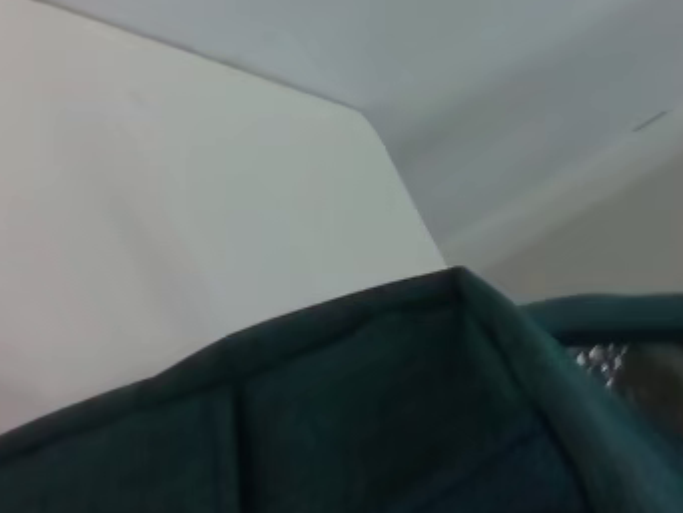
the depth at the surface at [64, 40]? That's 53.1 cm.
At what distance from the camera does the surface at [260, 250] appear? It's about 59.1 cm away.
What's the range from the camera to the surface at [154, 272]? Roughly 49.9 cm from the viewpoint.
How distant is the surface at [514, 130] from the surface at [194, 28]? Approximately 48.3 cm.
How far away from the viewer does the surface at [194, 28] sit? Close to 61.4 cm.
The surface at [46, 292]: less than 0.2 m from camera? No
